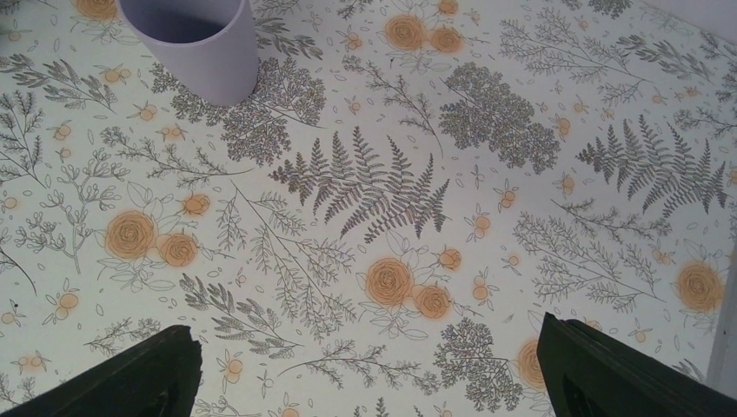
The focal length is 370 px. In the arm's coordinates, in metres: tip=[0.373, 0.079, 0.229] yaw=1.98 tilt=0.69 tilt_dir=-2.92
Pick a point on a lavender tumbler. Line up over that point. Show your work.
Lavender tumbler: pixel (203, 48)
Spot straight below the gripper: (342, 313)
Offset right in the picture ≈ -0.093 m
Offset up in the picture ≈ 0.163 m
Picture right, in the arm's axes = (cos(yaw), sin(yaw)) = (cos(1.98), sin(1.98)) = (-0.398, 0.917)
Picture up, in the arm's axes = (-sin(yaw), cos(yaw)) = (-0.917, -0.398)
Move = offset right × picture right + offset up × picture up = -0.093 × (-0.398, 0.917) + 0.163 × (-0.917, -0.398) = (-0.112, -0.150) m
Target = tip + move = (0.373, 0.079) + (-0.112, -0.150) = (0.261, -0.071) m
Length of the move = √((-0.112)² + (-0.150)²) = 0.187 m
Lined up before the move (within 0.02 m)? 0.187 ≥ 0.02, so no
